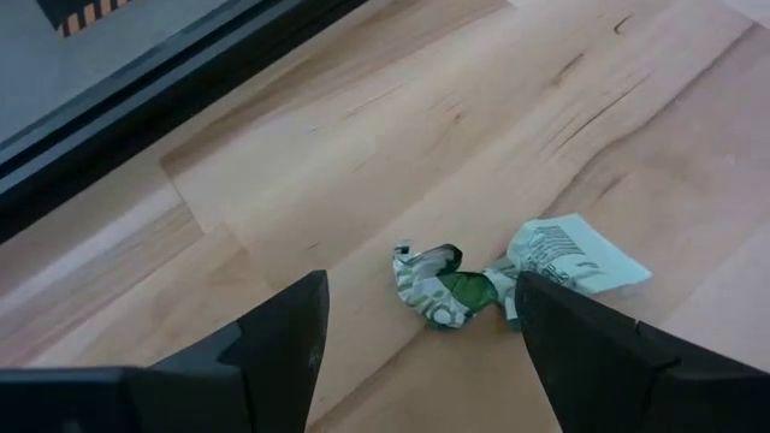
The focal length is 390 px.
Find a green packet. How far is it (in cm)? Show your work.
Location: (557, 247)
Edges: (399, 295), (628, 256)
Apparent size = sqrt((628 - 399)^2 + (295 - 256)^2) = 232 px
Actual size: about 7.8 cm
Distance = focal length * actual size / apparent size = 390 * 7.8 / 232 = 13.1 cm
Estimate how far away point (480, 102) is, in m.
0.166
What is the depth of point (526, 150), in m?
0.157
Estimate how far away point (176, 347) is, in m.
0.140
